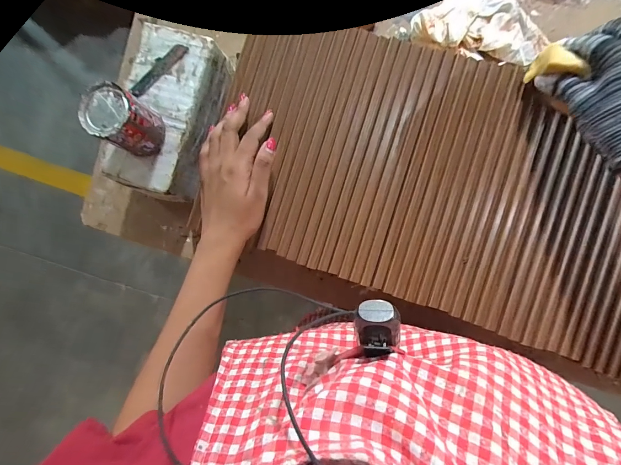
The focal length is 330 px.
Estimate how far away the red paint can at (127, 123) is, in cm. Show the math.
Edge pixels: (81, 98), (165, 137)
Real span ≈ 11.5 cm
Span in pixels = √((165 − 81)² + (137 − 98)²) = 93 px
Depth = focal length × real span / span in pixels = 330 × 11.5 / 93 = 40.8 cm
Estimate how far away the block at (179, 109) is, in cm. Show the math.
Edge pixels: (189, 32), (145, 191)
Real span ≈ 23.8 cm
Span in pixels = √((189 − 145)² + (191 − 32)²) = 165 px
Depth = focal length × real span / span in pixels = 330 × 23.8 / 165 = 47.6 cm
